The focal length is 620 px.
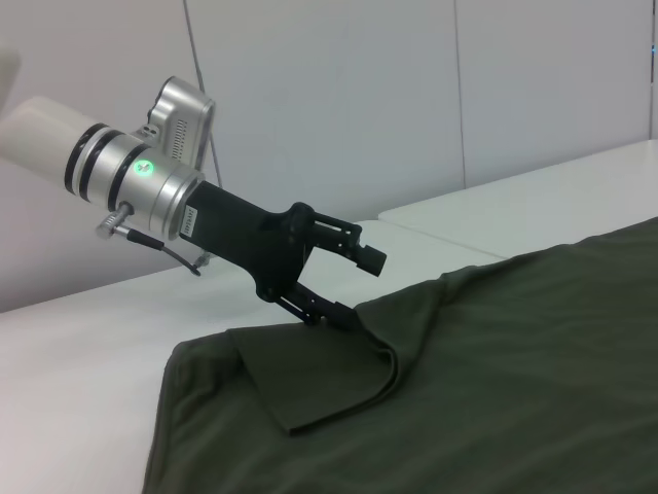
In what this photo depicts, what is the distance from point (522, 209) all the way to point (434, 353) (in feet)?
1.363

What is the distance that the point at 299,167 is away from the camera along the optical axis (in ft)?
2.797

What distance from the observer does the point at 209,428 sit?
1.322 ft

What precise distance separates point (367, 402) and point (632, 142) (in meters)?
0.899

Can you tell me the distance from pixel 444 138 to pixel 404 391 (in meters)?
0.596

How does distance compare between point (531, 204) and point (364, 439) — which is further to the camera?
point (531, 204)

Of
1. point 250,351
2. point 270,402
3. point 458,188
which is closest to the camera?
point 270,402

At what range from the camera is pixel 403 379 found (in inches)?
17.00

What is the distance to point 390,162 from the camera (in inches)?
35.80

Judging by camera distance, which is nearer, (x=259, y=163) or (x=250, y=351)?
(x=250, y=351)

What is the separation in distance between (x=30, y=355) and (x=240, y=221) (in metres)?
0.245

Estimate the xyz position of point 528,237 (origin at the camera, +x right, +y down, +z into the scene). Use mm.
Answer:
(218, -13, 703)

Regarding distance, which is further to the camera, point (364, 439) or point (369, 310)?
point (369, 310)

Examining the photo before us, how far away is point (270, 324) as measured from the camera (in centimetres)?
56.2

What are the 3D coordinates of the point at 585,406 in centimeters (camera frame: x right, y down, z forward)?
(15.0, 9.4, 37.6)

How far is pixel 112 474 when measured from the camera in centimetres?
37.8

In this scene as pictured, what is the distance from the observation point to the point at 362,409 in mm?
402

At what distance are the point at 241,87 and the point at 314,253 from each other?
235 millimetres

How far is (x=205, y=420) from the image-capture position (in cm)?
41.2

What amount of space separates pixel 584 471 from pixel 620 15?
0.908 meters

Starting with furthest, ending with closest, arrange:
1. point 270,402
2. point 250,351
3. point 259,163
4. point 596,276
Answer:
point 259,163, point 596,276, point 250,351, point 270,402

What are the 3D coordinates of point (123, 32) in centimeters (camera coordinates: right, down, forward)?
(-24.4, -25.0, 72.6)

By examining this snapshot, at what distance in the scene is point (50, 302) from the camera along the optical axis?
0.701 meters
